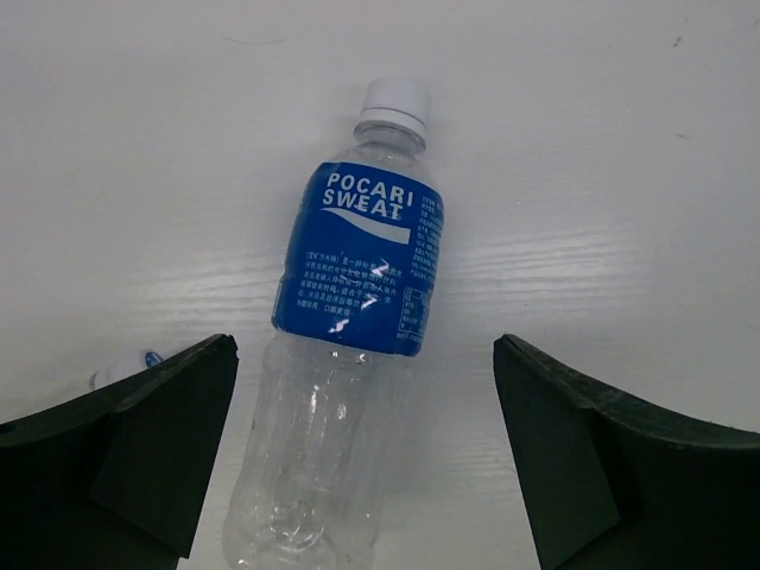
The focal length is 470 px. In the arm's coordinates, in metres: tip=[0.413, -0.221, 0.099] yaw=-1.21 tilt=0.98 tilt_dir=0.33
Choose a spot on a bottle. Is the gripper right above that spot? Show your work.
Bottle: pixel (349, 317)
Spot straight below the gripper: (365, 340)
Gap right in the image ~ -0.005 m
Gap up in the image ~ 0.008 m
Image right, in the arm's axes = (cos(yaw), sin(yaw)) = (cos(-1.21), sin(-1.21)) = (0.353, -0.936)
Image up, in the arm's axes = (-sin(yaw), cos(yaw)) = (0.936, 0.353)
Move = gap right * image right + gap up * image up = -0.005 * (0.353, -0.936) + 0.008 * (0.936, 0.353) = (0.006, 0.008) m
New position = tip + move = (0.413, -0.221) + (0.006, 0.008) = (0.419, -0.213) m
Length of the move = sqrt(0.006**2 + 0.008**2) = 0.010 m
Lined up (within 0.02 m)? 0.010 < 0.02, so yes
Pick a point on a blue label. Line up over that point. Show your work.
Blue label: pixel (358, 284)
Spot straight below the gripper: (365, 340)
Gap right in the image ~ -0.003 m
Gap up in the image ~ 0.020 m
Image right, in the arm's axes = (cos(yaw), sin(yaw)) = (cos(-1.21), sin(-1.21)) = (0.353, -0.936)
Image up, in the arm's axes = (-sin(yaw), cos(yaw)) = (0.936, 0.353)
Move = gap right * image right + gap up * image up = -0.003 * (0.353, -0.936) + 0.020 * (0.936, 0.353) = (0.018, 0.010) m
New position = tip + move = (0.413, -0.221) + (0.018, 0.010) = (0.431, -0.211) m
Length of the move = sqrt(0.018**2 + 0.010**2) = 0.021 m
Lined up before moving (within 0.02 m)? 0.021 >= 0.02, so no
